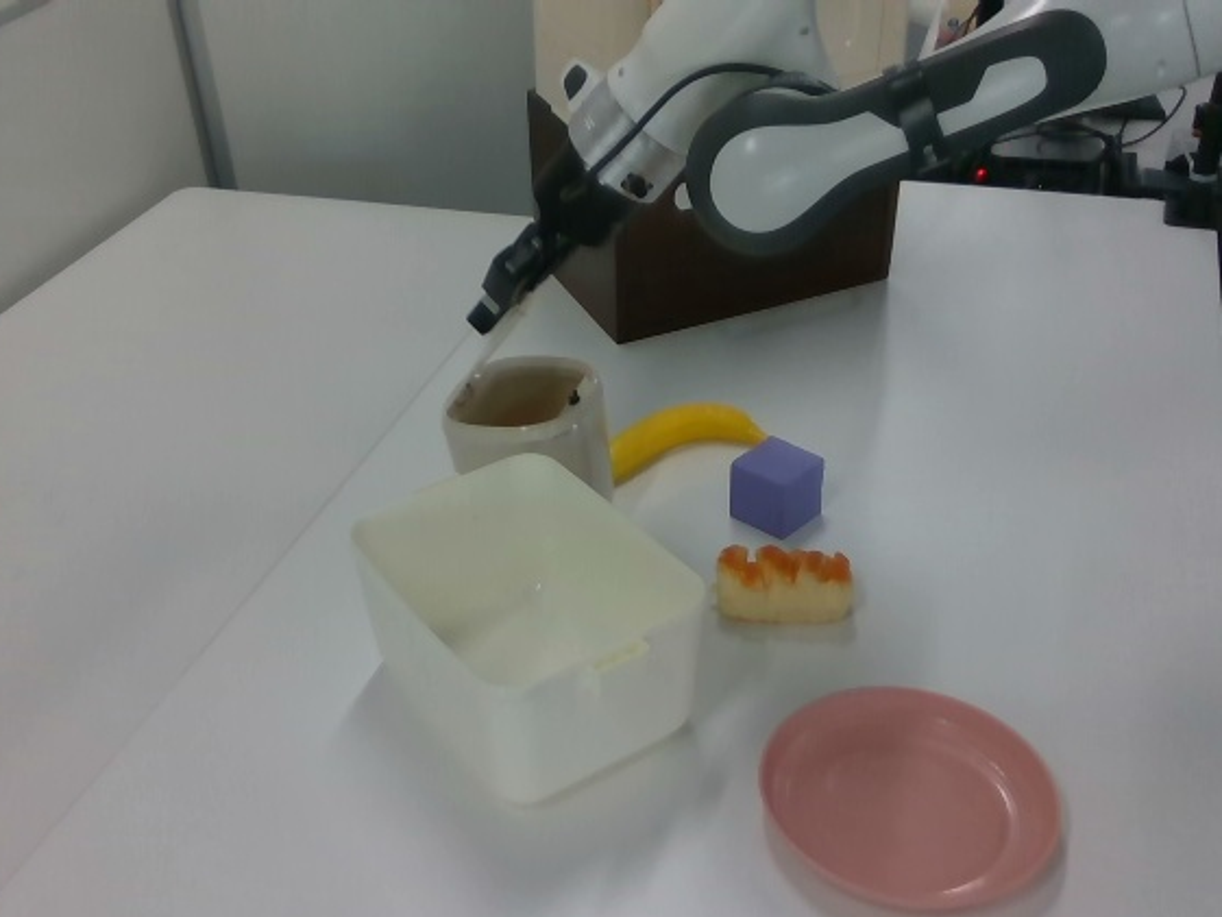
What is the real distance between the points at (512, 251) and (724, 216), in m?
0.231
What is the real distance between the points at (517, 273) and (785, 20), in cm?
26.2
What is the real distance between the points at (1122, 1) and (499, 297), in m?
0.480
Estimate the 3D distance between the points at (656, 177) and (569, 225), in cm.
7.6
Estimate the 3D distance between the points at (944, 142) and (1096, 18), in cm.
10.9
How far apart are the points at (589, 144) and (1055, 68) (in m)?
0.321
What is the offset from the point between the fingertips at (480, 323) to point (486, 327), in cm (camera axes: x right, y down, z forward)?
0.6, 0.5, -1.0
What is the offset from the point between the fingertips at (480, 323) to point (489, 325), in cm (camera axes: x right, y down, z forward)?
0.8, 0.4, -1.2
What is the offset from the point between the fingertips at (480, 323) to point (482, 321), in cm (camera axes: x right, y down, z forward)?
0.2, 0.1, -1.6
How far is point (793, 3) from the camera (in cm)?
89.1
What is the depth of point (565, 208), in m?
0.999
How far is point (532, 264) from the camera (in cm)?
103.4
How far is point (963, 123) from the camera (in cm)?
81.8
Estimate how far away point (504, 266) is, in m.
1.014
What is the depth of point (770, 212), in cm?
85.7
